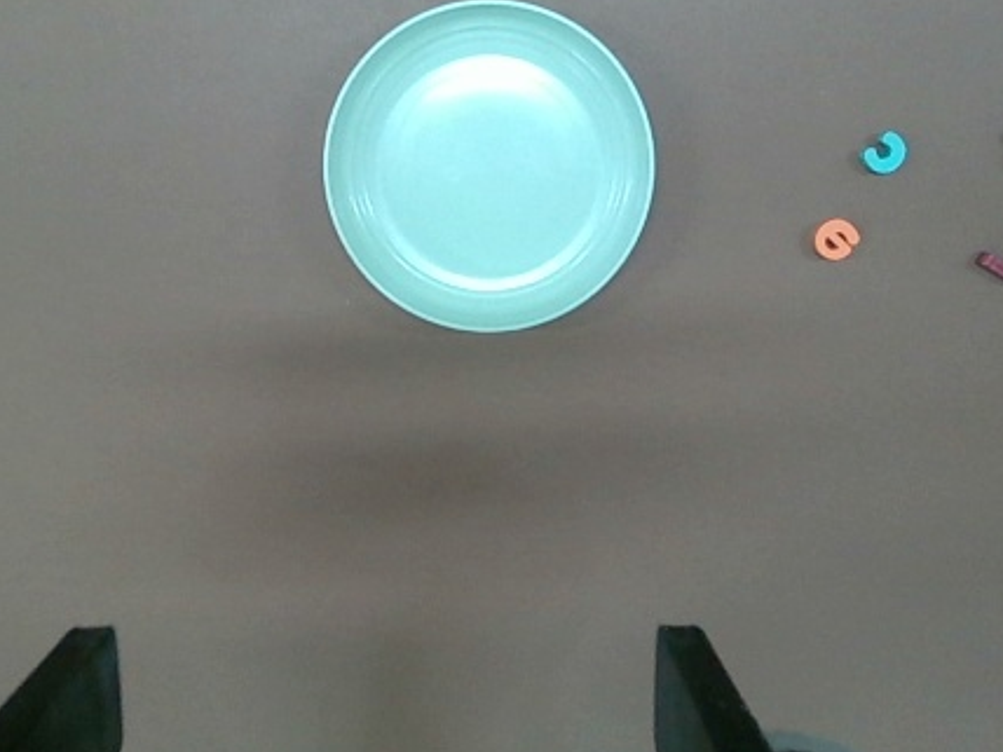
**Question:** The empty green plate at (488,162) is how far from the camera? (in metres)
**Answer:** 0.561 m.

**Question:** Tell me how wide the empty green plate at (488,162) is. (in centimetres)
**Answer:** 19.7 cm.

